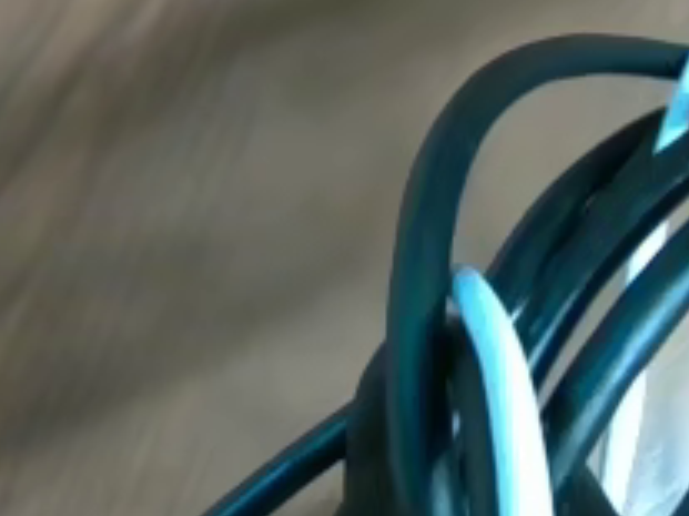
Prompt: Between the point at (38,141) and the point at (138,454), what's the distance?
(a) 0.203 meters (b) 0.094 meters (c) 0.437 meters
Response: b

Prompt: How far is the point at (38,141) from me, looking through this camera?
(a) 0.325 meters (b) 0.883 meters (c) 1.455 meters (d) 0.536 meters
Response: a

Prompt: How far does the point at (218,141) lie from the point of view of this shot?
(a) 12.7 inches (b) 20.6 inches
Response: a

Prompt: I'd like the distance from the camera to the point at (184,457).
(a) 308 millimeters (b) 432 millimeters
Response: a

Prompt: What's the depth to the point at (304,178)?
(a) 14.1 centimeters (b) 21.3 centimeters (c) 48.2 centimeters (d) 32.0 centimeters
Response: d

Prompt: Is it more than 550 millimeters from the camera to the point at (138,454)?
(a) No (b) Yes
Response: a

